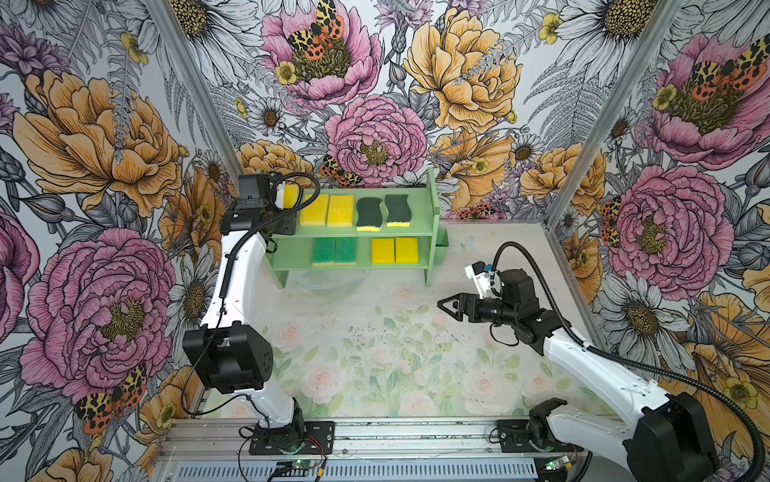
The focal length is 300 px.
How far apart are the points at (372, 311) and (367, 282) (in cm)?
11.7
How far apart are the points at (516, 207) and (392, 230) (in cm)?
67.0
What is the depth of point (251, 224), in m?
0.55
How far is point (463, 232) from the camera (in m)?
1.24
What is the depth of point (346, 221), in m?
0.84
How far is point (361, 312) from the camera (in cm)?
98.5
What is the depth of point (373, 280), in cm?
106.2
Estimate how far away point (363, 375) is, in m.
0.85
